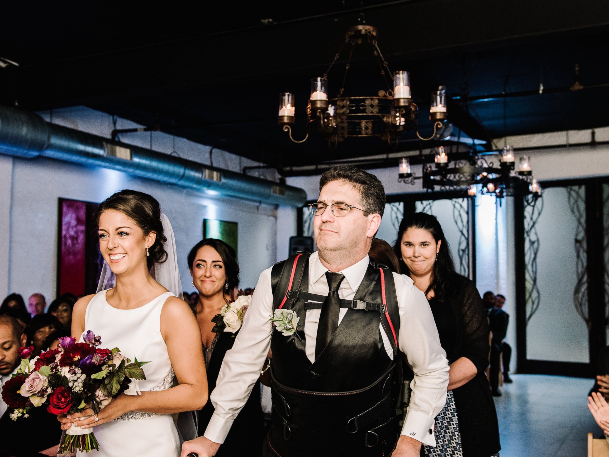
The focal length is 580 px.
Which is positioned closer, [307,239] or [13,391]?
[13,391]

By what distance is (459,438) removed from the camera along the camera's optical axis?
2.65 m

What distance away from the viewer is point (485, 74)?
7391 mm

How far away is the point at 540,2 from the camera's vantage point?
4548mm

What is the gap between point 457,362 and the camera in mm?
2643

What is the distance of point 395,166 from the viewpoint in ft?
38.8

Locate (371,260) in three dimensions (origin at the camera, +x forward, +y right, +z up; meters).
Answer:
(2.21, 0.26, -0.12)

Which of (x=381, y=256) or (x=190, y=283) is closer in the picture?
(x=381, y=256)

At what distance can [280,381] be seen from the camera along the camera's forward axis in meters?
2.06

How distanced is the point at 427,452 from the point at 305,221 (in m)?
10.9

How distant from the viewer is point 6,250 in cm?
709

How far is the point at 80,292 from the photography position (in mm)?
8173

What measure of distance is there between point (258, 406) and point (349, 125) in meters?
5.60

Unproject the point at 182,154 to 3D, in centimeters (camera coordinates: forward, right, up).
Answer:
(1055, -221, 135)

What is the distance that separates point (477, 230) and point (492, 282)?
1.02 meters

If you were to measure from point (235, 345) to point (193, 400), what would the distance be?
246 mm

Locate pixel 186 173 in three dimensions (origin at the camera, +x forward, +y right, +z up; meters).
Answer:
(9.11, -1.85, 0.86)

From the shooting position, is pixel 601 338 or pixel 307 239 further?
pixel 307 239

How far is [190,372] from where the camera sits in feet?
7.11

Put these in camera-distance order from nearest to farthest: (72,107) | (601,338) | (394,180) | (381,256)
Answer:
1. (381,256)
2. (72,107)
3. (601,338)
4. (394,180)

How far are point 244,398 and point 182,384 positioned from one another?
0.78ft

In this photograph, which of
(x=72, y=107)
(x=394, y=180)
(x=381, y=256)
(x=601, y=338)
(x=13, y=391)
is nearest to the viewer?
(x=13, y=391)

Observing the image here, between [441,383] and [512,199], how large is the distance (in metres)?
9.31
